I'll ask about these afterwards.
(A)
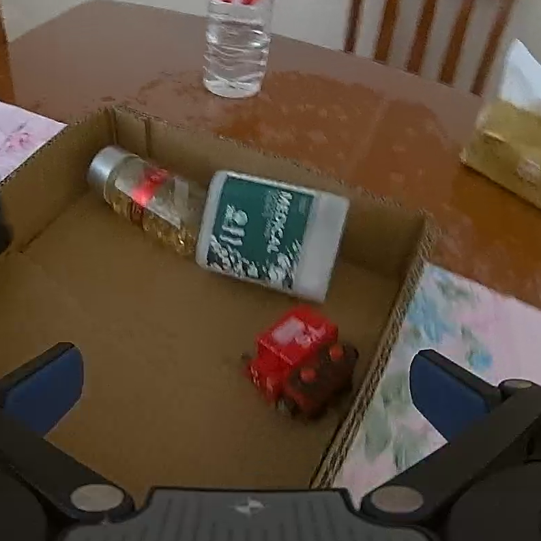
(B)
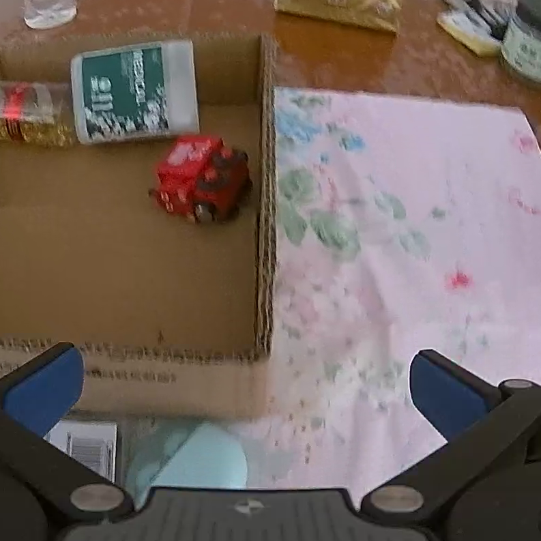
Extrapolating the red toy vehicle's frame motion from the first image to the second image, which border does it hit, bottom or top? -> top
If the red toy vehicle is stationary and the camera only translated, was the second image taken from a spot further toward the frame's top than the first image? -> no
